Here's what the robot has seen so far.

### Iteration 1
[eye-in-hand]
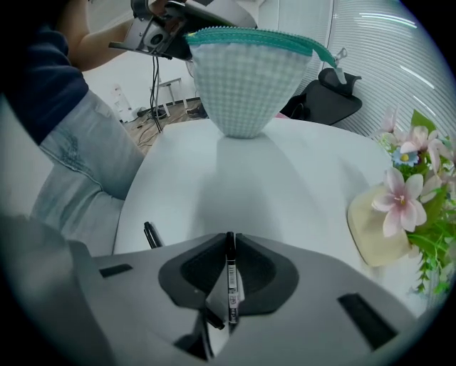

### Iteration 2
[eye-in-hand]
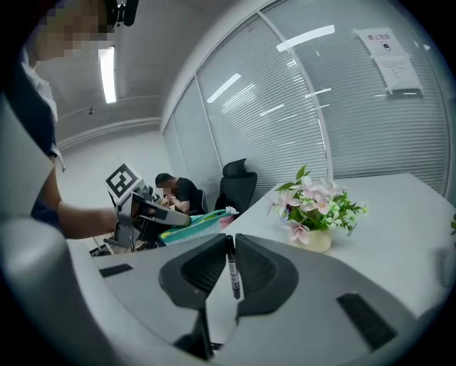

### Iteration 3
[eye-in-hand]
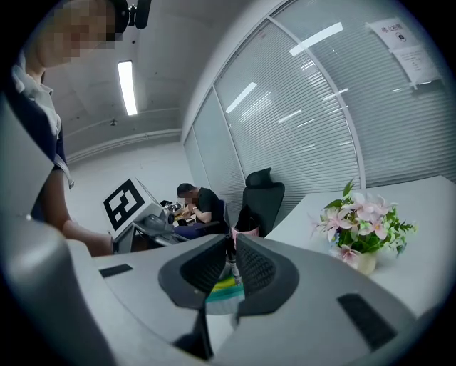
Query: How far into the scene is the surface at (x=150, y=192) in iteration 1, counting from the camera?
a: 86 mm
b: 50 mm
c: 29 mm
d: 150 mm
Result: d
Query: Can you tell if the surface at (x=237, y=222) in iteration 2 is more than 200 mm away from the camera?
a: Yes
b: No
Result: a
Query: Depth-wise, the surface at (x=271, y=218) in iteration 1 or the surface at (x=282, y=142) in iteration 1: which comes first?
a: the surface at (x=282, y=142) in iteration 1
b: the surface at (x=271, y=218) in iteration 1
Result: b
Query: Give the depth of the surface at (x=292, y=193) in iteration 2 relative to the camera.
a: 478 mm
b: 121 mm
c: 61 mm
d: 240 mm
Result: d
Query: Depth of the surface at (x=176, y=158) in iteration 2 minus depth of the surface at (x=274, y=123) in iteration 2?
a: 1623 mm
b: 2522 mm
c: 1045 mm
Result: a
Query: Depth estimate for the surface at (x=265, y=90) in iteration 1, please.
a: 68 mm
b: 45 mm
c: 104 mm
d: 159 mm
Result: c
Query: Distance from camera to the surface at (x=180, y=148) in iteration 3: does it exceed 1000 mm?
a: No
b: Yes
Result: b
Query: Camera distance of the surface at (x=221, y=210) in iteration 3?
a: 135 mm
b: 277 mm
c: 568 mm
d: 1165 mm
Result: d
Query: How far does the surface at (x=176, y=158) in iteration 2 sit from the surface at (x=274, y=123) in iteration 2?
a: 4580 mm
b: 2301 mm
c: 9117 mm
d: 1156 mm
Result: b
